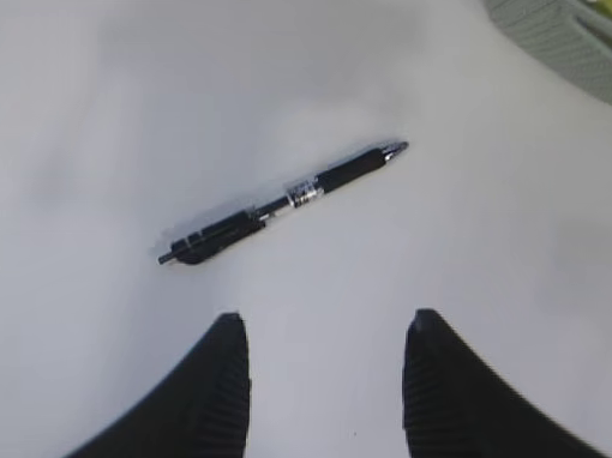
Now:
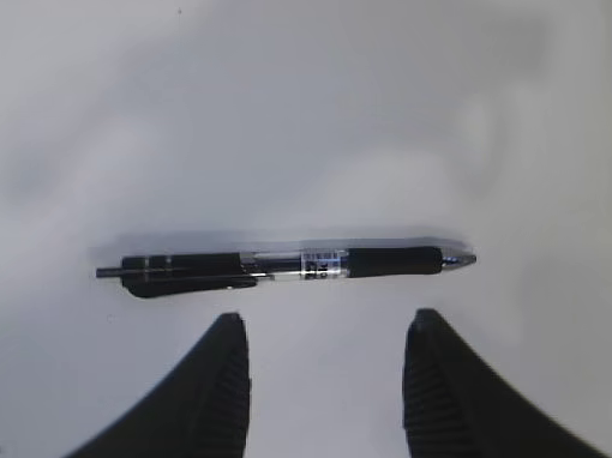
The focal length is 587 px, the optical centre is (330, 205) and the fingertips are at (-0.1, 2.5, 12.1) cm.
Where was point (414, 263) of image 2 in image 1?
[365, 163]
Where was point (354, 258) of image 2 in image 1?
[322, 180]
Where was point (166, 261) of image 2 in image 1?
[199, 235]
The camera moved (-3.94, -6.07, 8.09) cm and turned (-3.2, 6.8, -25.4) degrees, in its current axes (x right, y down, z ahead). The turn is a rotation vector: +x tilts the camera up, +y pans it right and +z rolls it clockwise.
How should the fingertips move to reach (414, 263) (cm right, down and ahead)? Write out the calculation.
Same point in image 1: (365, 163)
Lens distortion: small
Corrected for the turn = (365, 163) rotated by (3.2, -6.8, 25.4) degrees = (319, 135)
Shift in y = 135 − 263 = -128 px
Pixels from centre = 135 − 205 = -70 px
Depth = (focal length × move down − pixels from centre × move ahead) / shift = (587 × (-6.07) − (-70) × 8.09) / (-128) = (-3563.09 − (-566.3)) / (-128) = -2996.79 / (-128) = 23.4 cm
Right of the camera = (x − centre x) × depth / focal length = (414 − 330) × 23.4 / 587 = 3.3 cm
Down from the camera = (y − centre y) × depth / focal length = (263 − 205) × 23.4 / 587 = 2.3 cm
From the fingertips = (right, down, depth) − fingertips = (3.3, 2.3, 23.4) − (-0.1, 2.5, 12.1) = (3.4, -0.2, 11.3) cm
Would the fingertips close on that exact spot? no
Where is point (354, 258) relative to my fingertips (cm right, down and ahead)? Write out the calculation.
Same point in image 1: (322, 180)
Lens distortion: small
Corrected for the turn = (322, 180) rotated by (3.2, -6.8, 25.4) degrees = (273, 131)
Shift in y = 131 − 258 = -127 px
Pixels from centre = 131 − 205 = -74 px
Depth = (focal length × move down − pixels from centre × move ahead) / shift = (587 × (-6.07) − (-74) × 8.09) / (-127) = (-3563.09 − (-598.66)) / (-127) = -2964.43 / (-127) = 23.3 cm
Right of the camera = (x − centre x) × depth / focal length = (354 − 330) × 23.3 / 587 = 1.0 cm
Down from the camera = (y − centre y) × depth / focal length = (258 − 205) × 23.3 / 587 = 2.1 cm
From the fingertips = (right, down, depth) − fingertips = (1.0, 2.1, 23.3) − (-0.1, 2.5, 12.1) = (1.1, -0.4, 11.2) cm
Would the fingertips close on that exact spot? no
